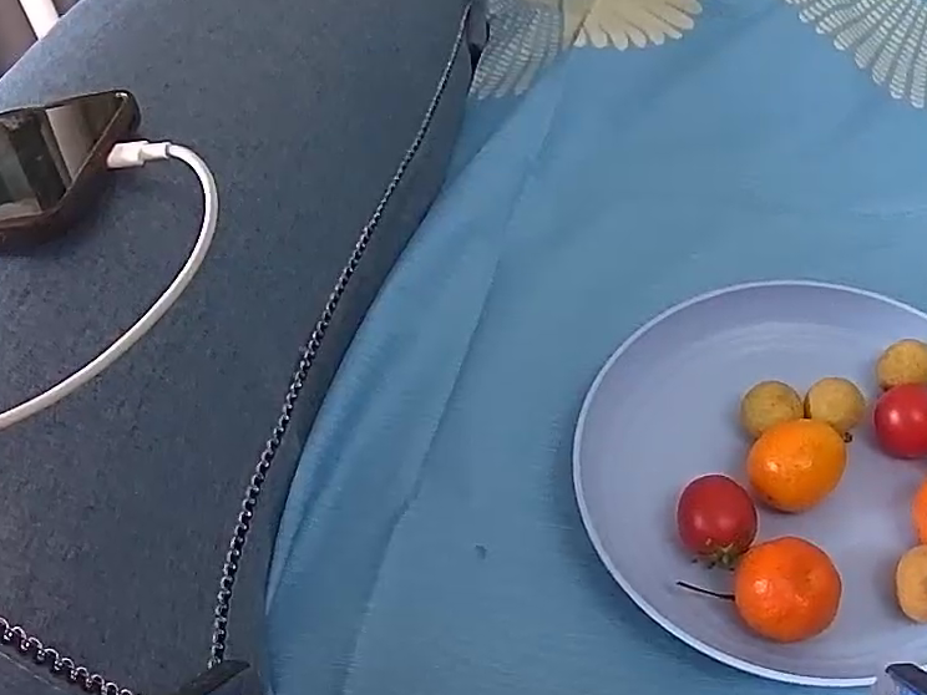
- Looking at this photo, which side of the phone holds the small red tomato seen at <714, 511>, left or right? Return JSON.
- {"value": "right"}
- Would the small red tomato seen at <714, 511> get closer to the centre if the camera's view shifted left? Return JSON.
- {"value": "no"}
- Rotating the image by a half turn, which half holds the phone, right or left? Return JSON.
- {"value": "right"}
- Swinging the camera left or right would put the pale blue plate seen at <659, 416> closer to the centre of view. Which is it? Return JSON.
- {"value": "right"}
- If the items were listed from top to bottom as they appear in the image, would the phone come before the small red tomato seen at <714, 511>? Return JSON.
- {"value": "yes"}
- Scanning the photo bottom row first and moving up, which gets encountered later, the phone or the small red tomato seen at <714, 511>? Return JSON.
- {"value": "the phone"}
